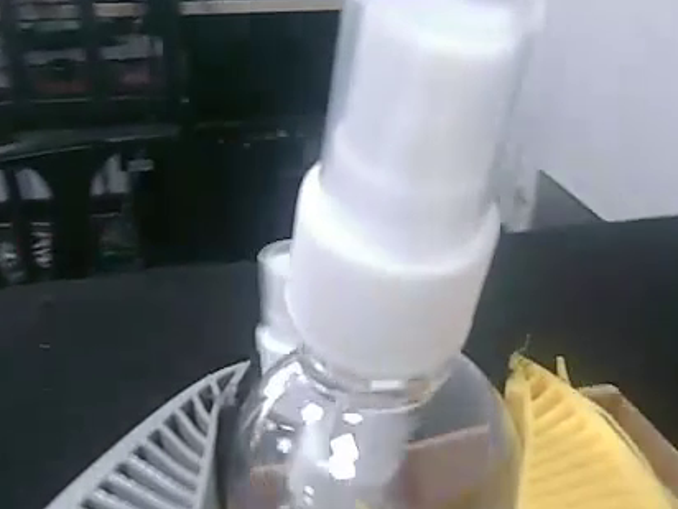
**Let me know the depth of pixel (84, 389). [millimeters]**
Roughly 413 millimeters.

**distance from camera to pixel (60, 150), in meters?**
Looks like 1.138 meters.

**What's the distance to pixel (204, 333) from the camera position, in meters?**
Somewhere near 0.459 meters.

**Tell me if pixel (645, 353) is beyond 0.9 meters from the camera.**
No

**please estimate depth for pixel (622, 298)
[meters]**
The camera is 0.497 meters from pixel (622, 298).

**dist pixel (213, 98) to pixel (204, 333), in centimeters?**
About 151.7 centimeters apart.

